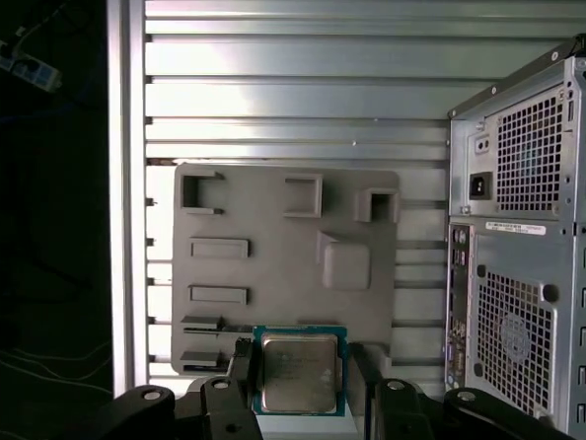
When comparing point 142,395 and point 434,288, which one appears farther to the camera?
point 434,288

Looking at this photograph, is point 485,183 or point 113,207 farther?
point 113,207

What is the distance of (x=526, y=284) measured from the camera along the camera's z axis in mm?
257

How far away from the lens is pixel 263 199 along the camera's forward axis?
0.38 m

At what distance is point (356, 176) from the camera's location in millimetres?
382

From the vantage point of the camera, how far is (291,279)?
15.02 inches

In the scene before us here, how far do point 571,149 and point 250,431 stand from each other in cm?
22.9

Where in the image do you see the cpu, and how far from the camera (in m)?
[298,371], 0.152 m

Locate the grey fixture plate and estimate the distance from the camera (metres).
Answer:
[285,255], 0.380 metres

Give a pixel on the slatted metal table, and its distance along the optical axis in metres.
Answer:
(296,88), 0.384 metres

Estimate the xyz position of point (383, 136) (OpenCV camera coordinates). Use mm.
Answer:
(88, -81, 386)

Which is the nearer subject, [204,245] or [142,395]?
[142,395]

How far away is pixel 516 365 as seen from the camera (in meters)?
0.27

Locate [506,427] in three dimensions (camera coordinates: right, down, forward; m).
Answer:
(0.050, 0.049, 0.090)

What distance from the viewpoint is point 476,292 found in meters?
0.32

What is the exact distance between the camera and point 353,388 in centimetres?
13.3

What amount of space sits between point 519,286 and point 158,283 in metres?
0.32

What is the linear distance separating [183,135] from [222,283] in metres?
0.15

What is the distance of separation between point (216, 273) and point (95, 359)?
3.626ft

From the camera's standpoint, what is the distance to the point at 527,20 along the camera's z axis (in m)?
0.38
